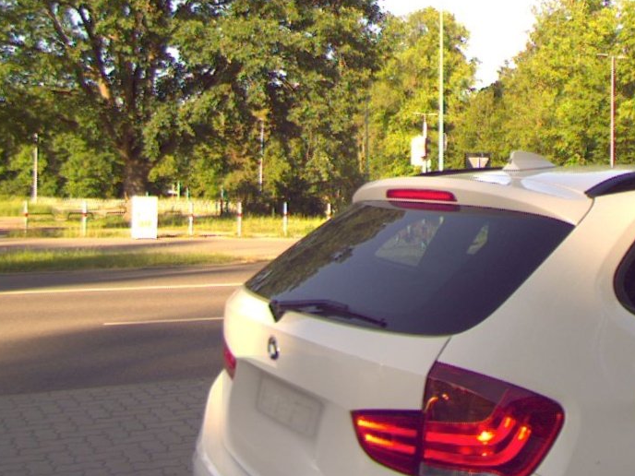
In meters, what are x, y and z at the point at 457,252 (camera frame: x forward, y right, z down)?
(2.19, 0.34, 0.03)

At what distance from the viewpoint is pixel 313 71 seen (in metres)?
32.1

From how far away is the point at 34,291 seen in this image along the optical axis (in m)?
11.8

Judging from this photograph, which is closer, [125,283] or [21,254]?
[125,283]

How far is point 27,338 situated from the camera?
27.8ft

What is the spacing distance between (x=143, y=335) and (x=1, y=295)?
365 cm

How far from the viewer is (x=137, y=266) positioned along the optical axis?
1632 cm

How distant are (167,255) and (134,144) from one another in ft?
68.0

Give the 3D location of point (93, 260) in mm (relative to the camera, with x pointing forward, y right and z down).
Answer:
(17401, -4070, 379)

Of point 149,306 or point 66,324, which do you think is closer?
point 66,324

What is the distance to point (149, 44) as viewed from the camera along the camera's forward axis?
1466 inches

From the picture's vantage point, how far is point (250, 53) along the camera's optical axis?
30.8 meters

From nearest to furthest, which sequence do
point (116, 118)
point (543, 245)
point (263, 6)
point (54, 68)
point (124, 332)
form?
1. point (543, 245)
2. point (124, 332)
3. point (263, 6)
4. point (116, 118)
5. point (54, 68)

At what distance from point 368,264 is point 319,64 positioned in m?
35.3

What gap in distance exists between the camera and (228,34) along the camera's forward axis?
1241 inches

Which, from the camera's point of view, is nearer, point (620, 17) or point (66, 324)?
point (66, 324)

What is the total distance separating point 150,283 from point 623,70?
64126 mm

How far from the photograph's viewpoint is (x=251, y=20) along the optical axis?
3090 centimetres

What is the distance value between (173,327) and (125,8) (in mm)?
26263

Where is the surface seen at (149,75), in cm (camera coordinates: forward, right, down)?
(3815, -686, -649)

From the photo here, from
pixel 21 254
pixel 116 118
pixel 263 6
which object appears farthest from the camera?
pixel 116 118

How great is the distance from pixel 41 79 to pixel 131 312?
95.4 ft

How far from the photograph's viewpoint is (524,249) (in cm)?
212
